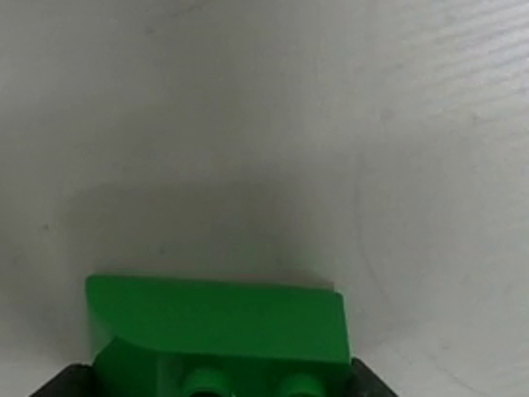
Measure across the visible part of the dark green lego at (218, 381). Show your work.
True size ≈ 4.3 cm
Edges: (97, 374), (342, 389)
Size in pixels = √((342 − 97)² + (389 − 374)²) = 245 px
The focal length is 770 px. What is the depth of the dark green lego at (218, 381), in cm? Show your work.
Distance from the camera = focal length × true size / size in pixels = 770 × 4.3 / 245 = 13.5 cm
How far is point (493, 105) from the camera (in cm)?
12.2
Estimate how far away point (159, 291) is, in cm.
13.9
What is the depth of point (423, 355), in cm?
15.5
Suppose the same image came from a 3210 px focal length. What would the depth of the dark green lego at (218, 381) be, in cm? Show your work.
Distance from the camera = focal length × true size / size in pixels = 3210 × 4.3 / 245 = 56.3 cm
